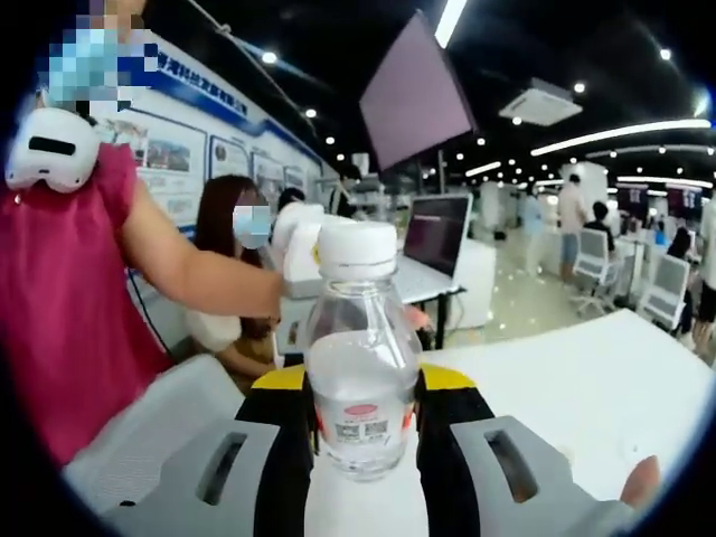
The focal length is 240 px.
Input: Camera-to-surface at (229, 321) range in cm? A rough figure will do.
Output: 57 cm
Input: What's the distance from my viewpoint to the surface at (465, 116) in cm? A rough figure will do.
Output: 38 cm
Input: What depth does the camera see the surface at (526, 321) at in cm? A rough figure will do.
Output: 198 cm
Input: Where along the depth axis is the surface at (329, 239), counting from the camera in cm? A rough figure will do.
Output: 8 cm
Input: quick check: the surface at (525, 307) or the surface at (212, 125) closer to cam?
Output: the surface at (212, 125)
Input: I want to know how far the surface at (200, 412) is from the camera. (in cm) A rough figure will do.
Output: 20 cm
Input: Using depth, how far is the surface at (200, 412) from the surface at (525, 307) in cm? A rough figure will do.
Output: 296 cm
